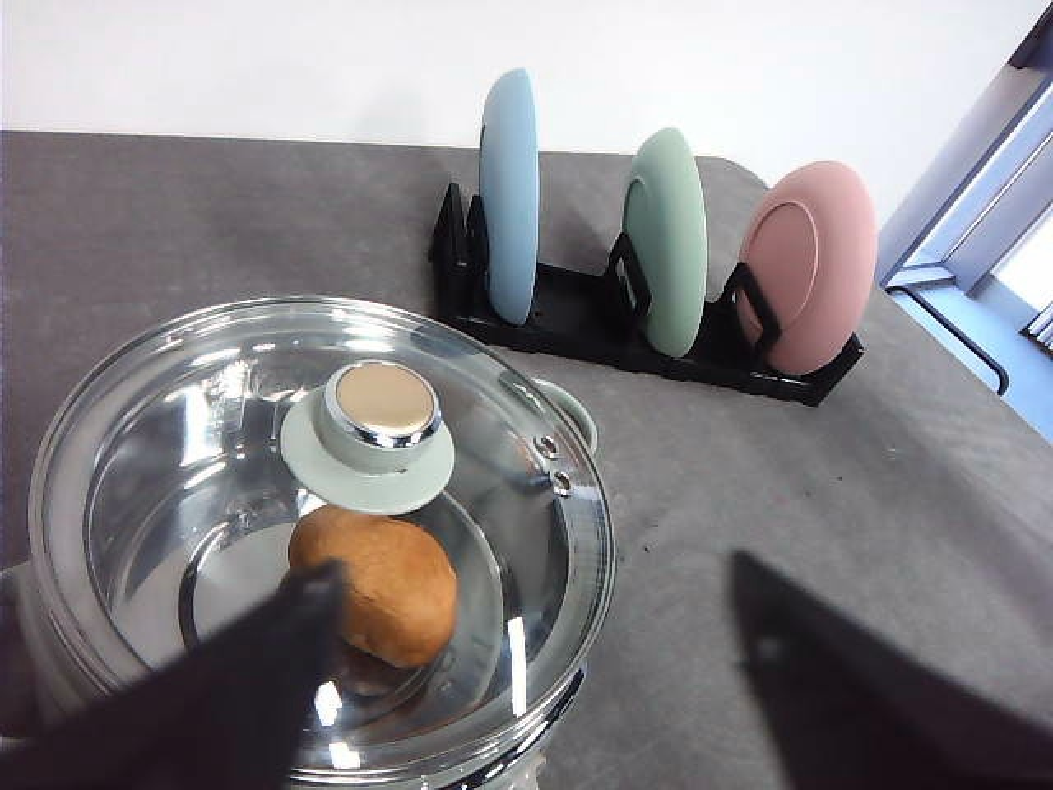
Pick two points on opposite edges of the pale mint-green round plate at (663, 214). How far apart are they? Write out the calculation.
Physical span ≈ 19.2 cm
Edge pixels: (656, 134), (675, 356)
Span in the image = √((675 - 656)² + (356 - 134)²) = 223 px
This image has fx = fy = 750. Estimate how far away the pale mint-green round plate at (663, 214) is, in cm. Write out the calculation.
Depth = focal length · physical span / span in the image = 750 · 19.2 / 223 = 64.6 cm
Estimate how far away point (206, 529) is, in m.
0.40
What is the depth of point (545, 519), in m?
0.38
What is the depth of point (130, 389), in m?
0.33
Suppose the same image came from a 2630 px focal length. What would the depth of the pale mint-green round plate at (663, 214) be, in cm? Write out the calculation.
Depth = focal length · physical span / span in the image = 2630 · 19.2 / 223 = 226.4 cm
